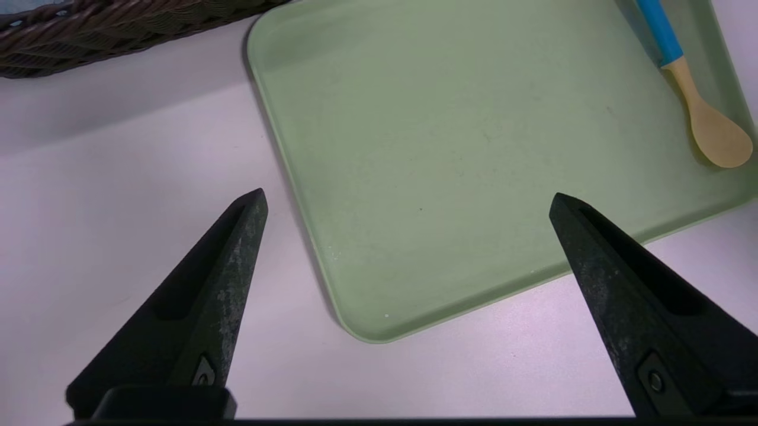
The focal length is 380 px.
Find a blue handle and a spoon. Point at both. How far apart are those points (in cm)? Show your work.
Blue handle: at (654, 18), depth ≈ 31.2 cm
Spoon: at (722, 139), depth ≈ 32.1 cm
Gap across the image ≈ 11.8 cm
Depth gap = 32.1 - 31.2 = 0.9 cm
Total distance = √(gap across the image² + depth gap²) = √(11.8² + 0.9²) = 11.8 cm
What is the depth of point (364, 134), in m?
0.303
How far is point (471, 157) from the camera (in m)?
0.310
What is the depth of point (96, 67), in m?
0.289
